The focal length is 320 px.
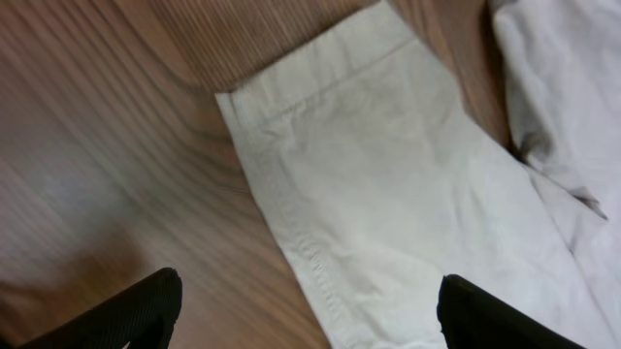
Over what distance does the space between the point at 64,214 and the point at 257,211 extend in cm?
12.0

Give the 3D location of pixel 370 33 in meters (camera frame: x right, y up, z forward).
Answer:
(0.033, 0.080, 0.176)

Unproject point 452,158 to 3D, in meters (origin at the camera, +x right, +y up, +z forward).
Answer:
(0.093, 0.011, 0.209)

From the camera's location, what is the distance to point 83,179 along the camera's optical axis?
19.4 cm

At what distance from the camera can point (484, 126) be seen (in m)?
0.24

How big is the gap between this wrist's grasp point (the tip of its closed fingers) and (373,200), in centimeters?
12.5

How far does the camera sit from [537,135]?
255 mm

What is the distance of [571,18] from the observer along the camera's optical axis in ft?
0.78

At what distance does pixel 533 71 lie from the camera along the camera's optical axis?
241 millimetres

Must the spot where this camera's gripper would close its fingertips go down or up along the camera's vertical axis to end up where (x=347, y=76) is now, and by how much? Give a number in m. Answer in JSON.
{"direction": "up", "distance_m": 0.091}

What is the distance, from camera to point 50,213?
0.639 feet

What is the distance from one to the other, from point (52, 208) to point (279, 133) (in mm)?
149

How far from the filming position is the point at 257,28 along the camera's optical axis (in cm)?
19.5

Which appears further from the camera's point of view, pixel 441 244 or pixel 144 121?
pixel 441 244

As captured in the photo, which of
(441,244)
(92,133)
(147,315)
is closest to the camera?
(147,315)

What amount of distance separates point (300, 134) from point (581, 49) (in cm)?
23.7

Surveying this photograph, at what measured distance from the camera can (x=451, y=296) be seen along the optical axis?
88 millimetres

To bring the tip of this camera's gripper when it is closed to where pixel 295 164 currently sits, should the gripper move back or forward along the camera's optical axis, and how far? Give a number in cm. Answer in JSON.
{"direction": "forward", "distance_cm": 11.2}

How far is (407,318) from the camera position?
253 millimetres

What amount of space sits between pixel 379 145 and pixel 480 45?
0.12 meters

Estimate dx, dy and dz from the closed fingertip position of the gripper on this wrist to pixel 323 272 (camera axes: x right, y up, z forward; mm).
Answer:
(9, -36, 130)

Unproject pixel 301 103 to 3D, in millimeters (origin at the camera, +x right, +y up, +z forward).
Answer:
(-6, 43, 188)

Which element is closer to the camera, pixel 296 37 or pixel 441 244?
pixel 296 37

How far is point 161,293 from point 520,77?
27.6 cm

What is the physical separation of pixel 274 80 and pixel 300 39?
38 millimetres

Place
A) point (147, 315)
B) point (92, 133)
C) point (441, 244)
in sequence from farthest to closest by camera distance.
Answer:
point (441, 244) > point (92, 133) > point (147, 315)
